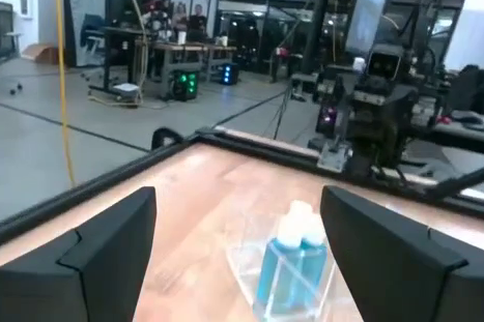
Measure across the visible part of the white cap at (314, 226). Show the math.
True size ≈ 2.8 cm
Endpoints: (314, 214), (314, 244)
Apparent size = 244 − 214 = 30 px
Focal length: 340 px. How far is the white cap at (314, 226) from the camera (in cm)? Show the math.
Depth = focal length × true size / apparent size = 340 × 2.8 / 30 = 31.7 cm
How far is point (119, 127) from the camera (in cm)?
305.9
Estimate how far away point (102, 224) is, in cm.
7.7
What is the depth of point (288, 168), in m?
0.703
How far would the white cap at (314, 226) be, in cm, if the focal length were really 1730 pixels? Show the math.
Depth = focal length × true size / apparent size = 1730 × 2.8 / 30 = 161.5 cm
